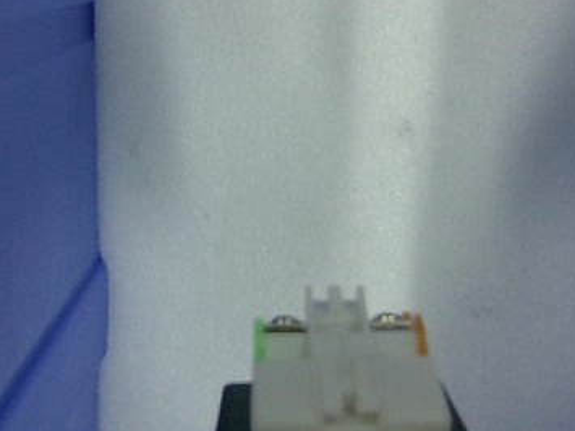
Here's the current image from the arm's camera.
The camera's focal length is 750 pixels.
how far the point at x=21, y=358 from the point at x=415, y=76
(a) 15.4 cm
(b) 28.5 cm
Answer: (a) 15.4 cm
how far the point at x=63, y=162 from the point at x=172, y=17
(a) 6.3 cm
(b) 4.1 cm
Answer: (a) 6.3 cm
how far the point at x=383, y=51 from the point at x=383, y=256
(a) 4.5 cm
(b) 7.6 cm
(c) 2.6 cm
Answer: (b) 7.6 cm
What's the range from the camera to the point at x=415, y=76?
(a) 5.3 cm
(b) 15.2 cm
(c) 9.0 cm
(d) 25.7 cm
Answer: (d) 25.7 cm
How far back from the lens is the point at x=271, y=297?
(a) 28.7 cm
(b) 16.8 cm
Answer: (a) 28.7 cm
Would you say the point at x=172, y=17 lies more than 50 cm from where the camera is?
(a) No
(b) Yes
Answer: (a) No
